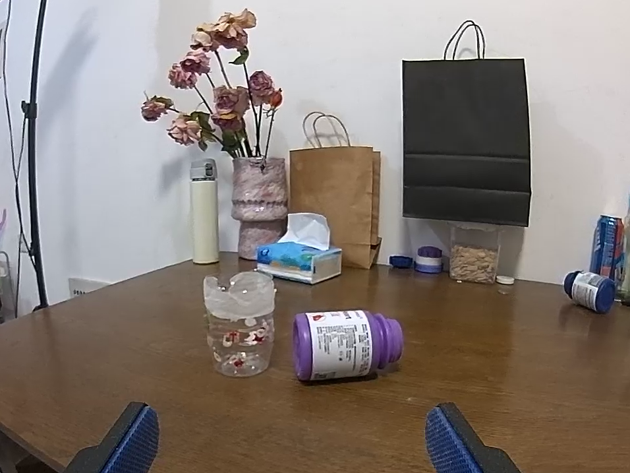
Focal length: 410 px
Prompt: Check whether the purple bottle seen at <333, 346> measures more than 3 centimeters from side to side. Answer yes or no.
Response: Yes.

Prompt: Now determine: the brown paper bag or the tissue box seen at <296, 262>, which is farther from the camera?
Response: brown paper bag

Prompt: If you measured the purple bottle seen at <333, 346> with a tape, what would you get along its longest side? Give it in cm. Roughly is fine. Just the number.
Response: 10

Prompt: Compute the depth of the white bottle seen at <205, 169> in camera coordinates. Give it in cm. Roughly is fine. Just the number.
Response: 84

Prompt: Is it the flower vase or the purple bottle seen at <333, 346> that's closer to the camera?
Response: purple bottle

